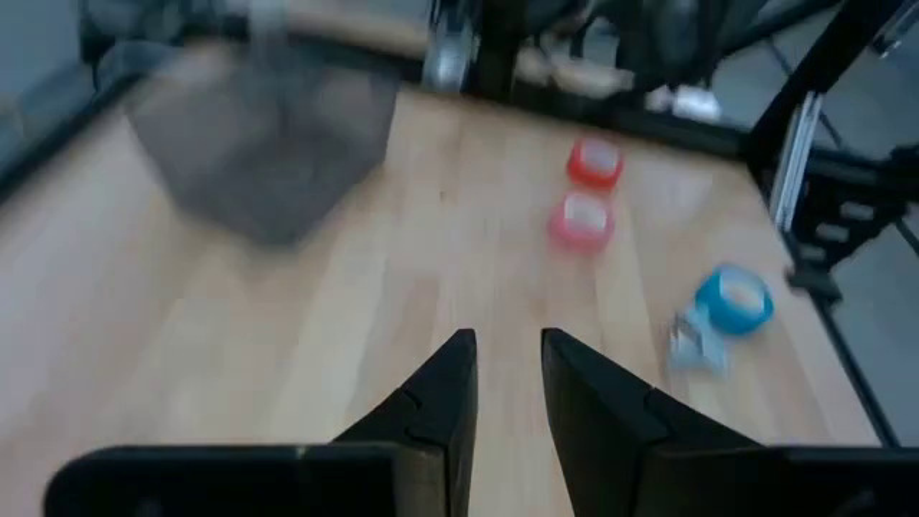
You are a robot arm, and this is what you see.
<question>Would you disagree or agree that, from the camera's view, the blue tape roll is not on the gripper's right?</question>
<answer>disagree</answer>
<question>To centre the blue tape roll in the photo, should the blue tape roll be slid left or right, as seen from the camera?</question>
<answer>left</answer>
